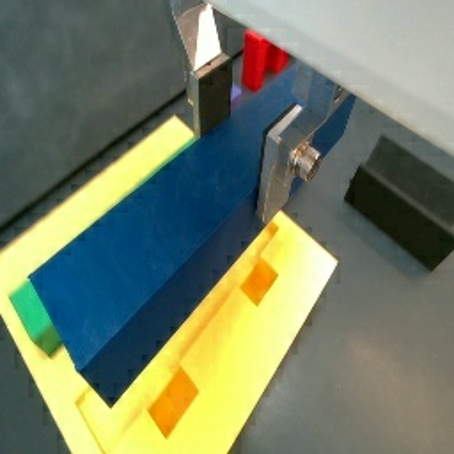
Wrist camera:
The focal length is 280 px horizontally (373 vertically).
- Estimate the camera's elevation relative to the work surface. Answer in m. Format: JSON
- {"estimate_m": 0.272}
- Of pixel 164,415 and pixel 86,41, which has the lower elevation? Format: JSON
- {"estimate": "pixel 164,415"}
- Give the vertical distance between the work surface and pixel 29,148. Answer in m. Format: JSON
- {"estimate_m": 0.039}
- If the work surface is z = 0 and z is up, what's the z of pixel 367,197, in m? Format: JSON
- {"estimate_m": 0.023}
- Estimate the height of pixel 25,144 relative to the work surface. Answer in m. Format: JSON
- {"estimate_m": 0.043}
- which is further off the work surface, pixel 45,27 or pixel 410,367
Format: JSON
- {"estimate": "pixel 45,27"}
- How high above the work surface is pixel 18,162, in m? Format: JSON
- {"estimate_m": 0.035}
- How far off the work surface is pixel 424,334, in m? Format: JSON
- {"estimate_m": 0.000}
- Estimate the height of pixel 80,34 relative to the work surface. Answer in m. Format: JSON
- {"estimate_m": 0.087}
